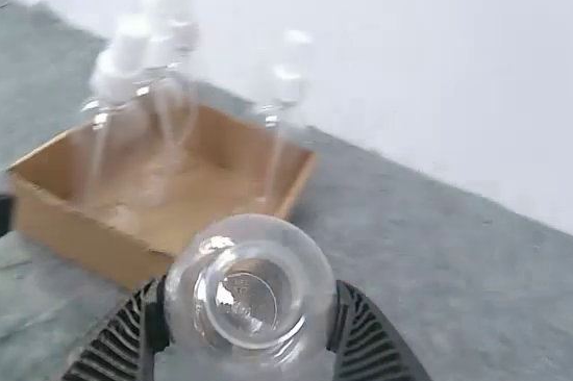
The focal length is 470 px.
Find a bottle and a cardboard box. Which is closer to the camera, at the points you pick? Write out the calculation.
Bottle: pixel (252, 287), depth ≈ 11.9 cm
Cardboard box: pixel (129, 243), depth ≈ 28.1 cm
Compare the depths: 11.9 < 28.1
Closer: bottle
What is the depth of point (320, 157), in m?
0.469
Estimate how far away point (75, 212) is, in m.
0.284
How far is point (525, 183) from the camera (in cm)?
46.6
